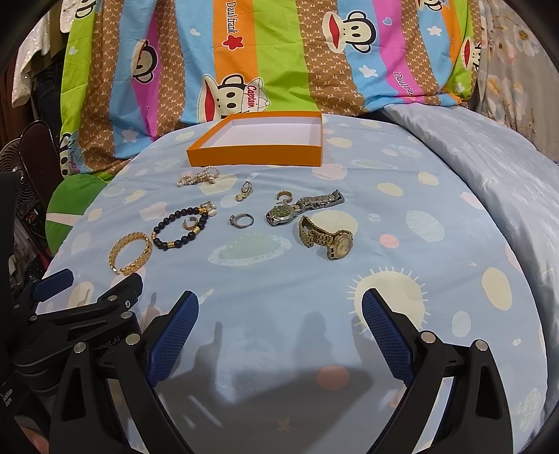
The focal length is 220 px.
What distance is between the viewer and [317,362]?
12.2cm

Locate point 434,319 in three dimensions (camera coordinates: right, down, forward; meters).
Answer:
(0.119, 0.065, 0.128)

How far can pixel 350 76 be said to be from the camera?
1.662 feet

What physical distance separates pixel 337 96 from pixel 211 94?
36.4 centimetres

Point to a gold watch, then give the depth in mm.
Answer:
(327, 236), 184 mm

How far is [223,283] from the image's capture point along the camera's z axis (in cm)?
17.0

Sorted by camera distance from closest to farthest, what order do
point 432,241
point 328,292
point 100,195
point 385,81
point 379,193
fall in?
1. point 328,292
2. point 432,241
3. point 379,193
4. point 100,195
5. point 385,81

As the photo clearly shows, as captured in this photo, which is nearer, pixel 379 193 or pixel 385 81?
pixel 379 193

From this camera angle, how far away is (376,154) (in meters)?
0.314

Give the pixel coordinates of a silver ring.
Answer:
(242,220)

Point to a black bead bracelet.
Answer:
(182,227)

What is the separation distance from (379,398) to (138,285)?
0.190m

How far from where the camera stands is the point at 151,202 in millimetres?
264

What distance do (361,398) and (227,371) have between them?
90 millimetres

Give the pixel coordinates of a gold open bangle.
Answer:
(130,252)

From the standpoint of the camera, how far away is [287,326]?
0.466 feet

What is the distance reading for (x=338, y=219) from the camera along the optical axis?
0.693 ft

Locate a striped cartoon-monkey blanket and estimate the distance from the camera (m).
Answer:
(280,56), 0.489 m

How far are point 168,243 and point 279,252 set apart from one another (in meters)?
0.114

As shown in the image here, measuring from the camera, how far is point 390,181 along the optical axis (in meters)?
0.258

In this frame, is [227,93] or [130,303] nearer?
[130,303]

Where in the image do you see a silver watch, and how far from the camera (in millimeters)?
(300, 208), 220 millimeters

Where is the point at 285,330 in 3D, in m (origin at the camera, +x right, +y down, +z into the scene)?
(0.003, 0.066, 0.140)
